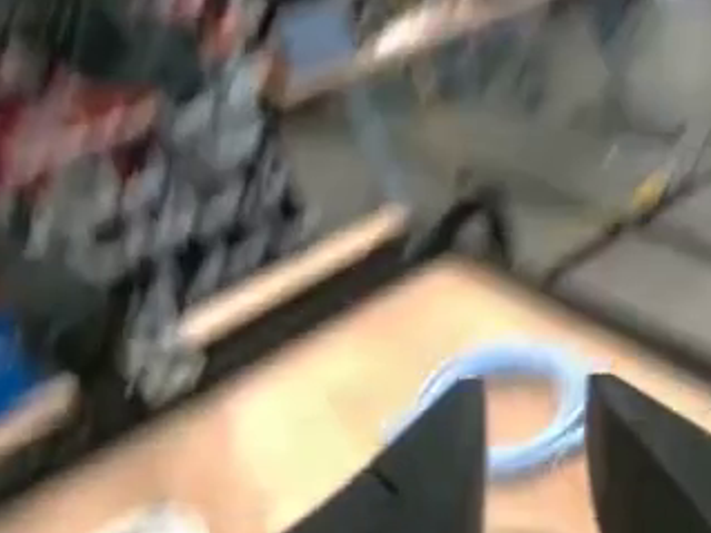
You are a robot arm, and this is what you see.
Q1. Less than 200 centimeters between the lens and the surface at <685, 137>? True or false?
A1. false

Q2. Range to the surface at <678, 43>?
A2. roughly 321.6 centimeters

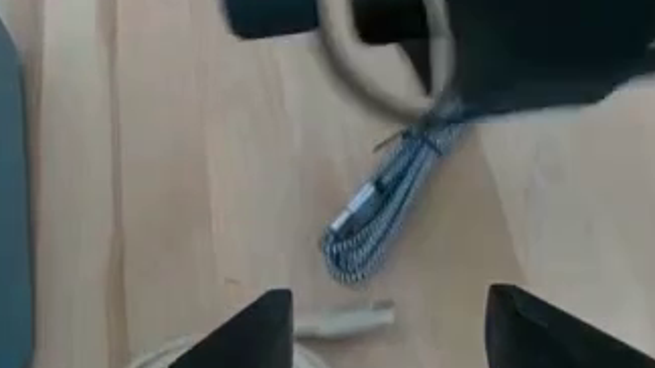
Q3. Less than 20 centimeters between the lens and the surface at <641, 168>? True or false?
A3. false

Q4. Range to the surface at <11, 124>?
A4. roughly 33.8 centimeters

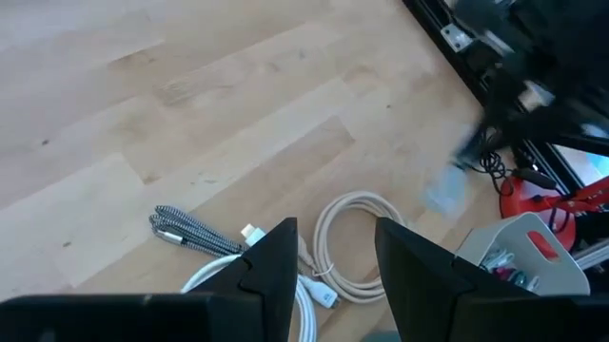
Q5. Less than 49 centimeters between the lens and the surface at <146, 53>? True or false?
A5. true

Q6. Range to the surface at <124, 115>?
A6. roughly 32.5 centimeters

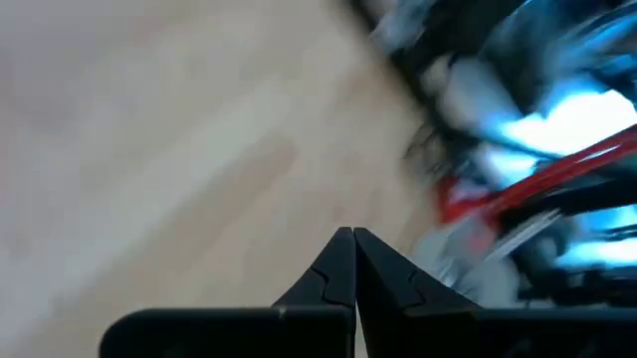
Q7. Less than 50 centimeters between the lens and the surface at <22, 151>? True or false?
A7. true

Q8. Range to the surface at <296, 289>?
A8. roughly 6.5 centimeters

